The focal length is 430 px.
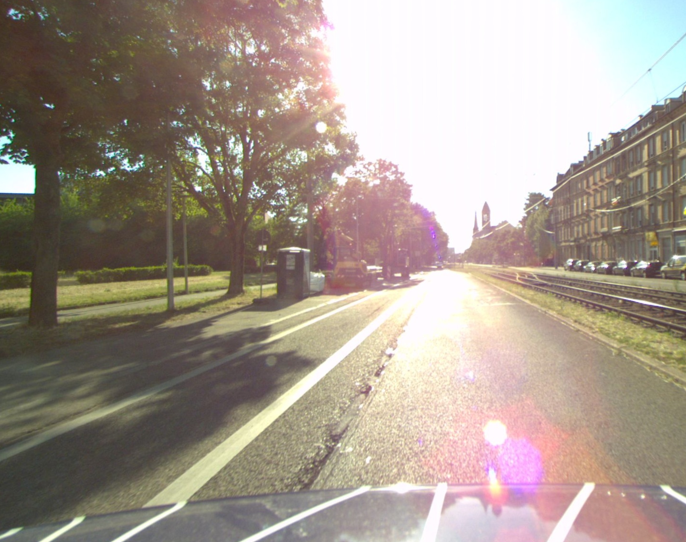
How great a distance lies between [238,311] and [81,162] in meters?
6.53

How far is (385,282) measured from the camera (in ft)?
118

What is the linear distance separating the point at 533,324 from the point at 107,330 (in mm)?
10555

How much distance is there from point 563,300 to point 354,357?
38.2ft

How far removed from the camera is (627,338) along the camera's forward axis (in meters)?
7.46

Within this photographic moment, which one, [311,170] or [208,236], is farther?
[208,236]

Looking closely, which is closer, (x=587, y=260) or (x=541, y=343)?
(x=541, y=343)

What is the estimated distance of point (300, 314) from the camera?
1551 cm

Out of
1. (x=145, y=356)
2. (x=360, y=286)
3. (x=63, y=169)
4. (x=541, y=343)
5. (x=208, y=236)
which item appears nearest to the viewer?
(x=541, y=343)

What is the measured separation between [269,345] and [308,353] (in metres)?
1.73

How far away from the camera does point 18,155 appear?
12.6 m

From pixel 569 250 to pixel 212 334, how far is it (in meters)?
73.6

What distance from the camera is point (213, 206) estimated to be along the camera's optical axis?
70.1ft

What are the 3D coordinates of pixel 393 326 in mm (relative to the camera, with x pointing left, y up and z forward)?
(-1434, -1472, 11614)

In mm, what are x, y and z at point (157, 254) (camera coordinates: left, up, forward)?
(28583, 2693, 79691)

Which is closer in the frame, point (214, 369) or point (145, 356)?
point (214, 369)

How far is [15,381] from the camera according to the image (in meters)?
7.94

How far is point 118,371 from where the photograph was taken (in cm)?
834

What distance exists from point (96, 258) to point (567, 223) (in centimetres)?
7853

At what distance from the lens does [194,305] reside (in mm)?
17331

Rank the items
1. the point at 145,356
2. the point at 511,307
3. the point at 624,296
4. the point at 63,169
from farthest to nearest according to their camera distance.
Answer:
the point at 624,296 > the point at 511,307 > the point at 63,169 > the point at 145,356

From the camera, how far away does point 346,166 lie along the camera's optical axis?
22.1m

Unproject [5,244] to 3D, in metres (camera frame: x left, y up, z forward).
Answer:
(49.09, 4.08, 79.61)
